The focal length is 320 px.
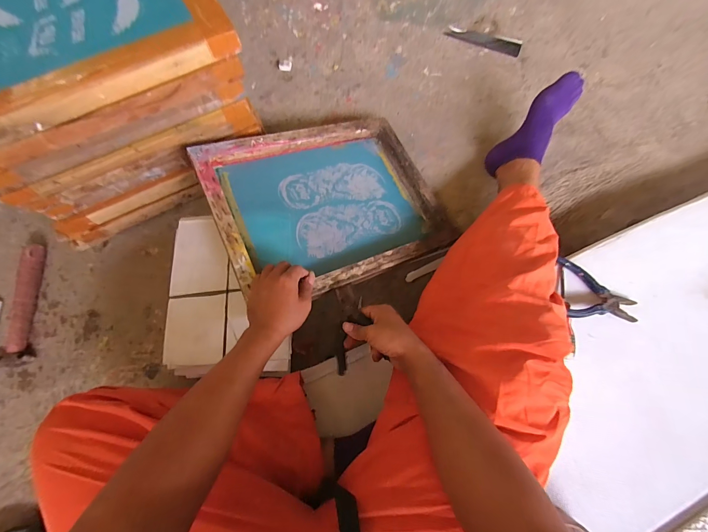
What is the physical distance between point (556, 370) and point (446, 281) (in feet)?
0.709

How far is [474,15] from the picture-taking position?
2.806ft

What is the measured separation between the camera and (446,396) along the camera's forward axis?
1.305 feet

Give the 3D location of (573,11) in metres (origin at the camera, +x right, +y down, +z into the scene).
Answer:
(0.578, -0.671, 0.836)

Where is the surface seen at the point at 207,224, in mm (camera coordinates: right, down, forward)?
(-277, -79, 602)

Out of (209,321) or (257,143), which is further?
(257,143)

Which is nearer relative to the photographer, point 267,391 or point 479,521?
point 479,521

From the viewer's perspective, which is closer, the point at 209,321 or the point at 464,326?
the point at 464,326

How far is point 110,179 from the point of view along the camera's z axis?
0.612 m

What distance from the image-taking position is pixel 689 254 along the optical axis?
60.9 centimetres

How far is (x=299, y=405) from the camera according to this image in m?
0.535

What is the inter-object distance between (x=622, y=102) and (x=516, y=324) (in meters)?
0.713

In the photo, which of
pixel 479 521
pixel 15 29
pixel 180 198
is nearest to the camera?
pixel 479 521

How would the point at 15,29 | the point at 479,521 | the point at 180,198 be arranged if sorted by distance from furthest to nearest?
the point at 180,198
the point at 15,29
the point at 479,521

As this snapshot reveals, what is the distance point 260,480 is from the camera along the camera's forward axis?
0.462 meters

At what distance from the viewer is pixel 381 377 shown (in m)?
0.590

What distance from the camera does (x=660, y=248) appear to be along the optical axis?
2.015 feet

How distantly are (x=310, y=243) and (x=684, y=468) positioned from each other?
0.744 m

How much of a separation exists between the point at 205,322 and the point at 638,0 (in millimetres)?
1312

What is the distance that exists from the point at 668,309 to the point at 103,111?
3.437 ft

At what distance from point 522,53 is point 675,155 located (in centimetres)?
43.2

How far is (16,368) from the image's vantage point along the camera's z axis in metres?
0.654

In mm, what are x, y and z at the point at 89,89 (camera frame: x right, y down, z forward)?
(-388, -258, 465)
